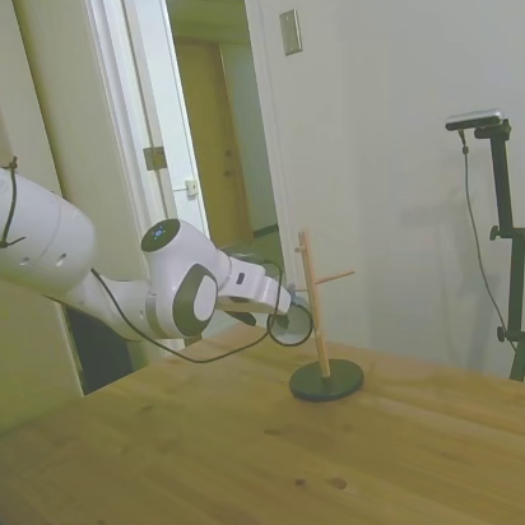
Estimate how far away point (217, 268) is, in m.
0.81
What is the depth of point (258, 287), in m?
0.83
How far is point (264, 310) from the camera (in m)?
0.89
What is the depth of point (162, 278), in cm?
72.5
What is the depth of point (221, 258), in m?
0.82
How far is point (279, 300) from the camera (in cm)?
86.3
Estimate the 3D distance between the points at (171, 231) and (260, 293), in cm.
18.7
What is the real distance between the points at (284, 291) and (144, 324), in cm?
24.7
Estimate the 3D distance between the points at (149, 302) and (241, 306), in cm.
21.1
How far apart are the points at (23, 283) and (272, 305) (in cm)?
39.2
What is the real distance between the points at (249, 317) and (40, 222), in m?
0.55
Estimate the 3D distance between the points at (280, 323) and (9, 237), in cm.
54.2
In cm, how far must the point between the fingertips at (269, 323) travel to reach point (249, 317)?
4.4
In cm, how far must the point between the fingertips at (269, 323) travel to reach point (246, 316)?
4.8
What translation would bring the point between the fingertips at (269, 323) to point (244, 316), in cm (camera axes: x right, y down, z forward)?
-5.0, -1.4, -0.9
